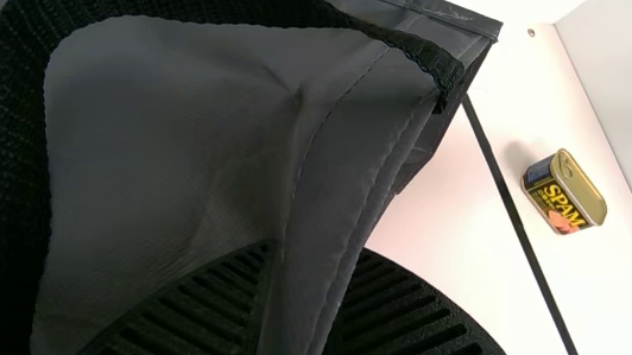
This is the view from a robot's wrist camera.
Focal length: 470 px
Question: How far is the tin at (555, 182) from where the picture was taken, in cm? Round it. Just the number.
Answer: 52

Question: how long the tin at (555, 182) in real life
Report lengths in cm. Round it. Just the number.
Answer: 10

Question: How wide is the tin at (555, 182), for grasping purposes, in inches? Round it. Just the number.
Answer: 3

